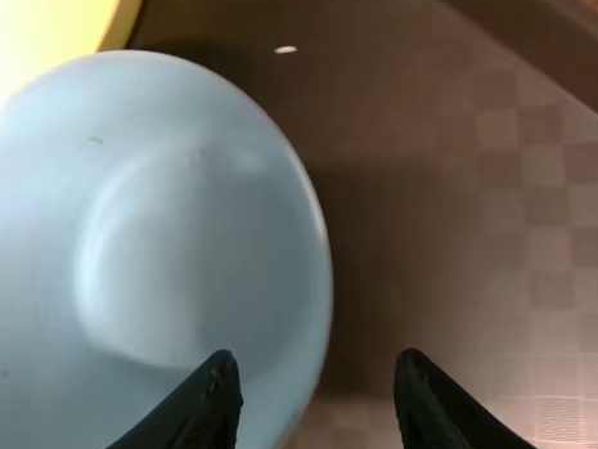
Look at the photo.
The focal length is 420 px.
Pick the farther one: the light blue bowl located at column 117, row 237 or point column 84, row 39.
point column 84, row 39
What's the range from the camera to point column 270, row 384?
11.8 cm
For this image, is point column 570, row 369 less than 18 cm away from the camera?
yep
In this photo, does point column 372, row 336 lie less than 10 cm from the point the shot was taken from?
nope
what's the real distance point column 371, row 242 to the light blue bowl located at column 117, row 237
8.1 cm
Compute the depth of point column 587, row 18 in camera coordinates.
12.2 cm
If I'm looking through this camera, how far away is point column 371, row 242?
13.7 cm
